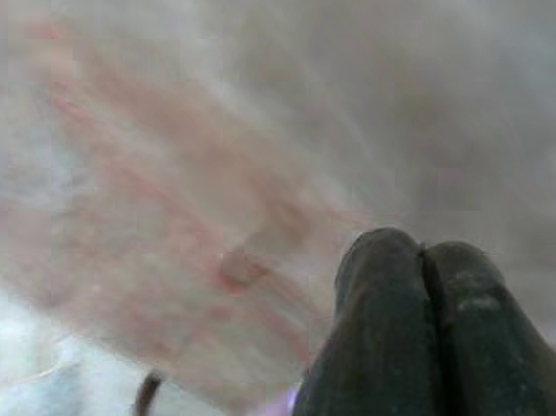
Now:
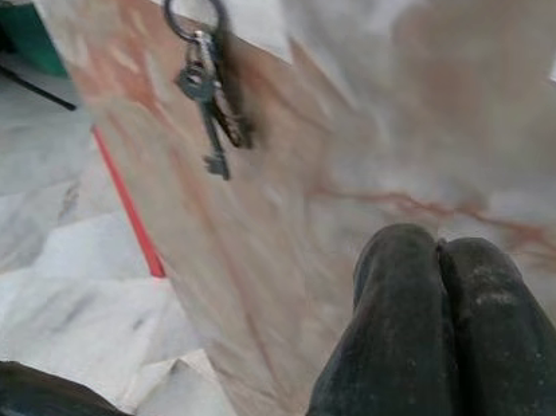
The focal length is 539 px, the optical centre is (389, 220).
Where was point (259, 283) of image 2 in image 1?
out of view
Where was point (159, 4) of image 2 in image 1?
out of view
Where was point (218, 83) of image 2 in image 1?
out of view
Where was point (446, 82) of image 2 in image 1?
out of view
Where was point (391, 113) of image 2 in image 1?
out of view
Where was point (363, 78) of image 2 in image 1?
out of view
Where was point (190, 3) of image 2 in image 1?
out of view
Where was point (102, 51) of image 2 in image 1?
out of view
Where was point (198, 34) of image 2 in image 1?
out of view
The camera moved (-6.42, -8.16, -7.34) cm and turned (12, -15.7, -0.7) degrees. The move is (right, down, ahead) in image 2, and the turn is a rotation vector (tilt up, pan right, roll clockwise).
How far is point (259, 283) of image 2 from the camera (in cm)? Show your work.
Same point in image 1: out of view, so can't triangulate
Depth ~ 39.5 cm
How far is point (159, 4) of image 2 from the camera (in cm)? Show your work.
Same point in image 1: out of view, so can't triangulate
Depth ~ 26.0 cm
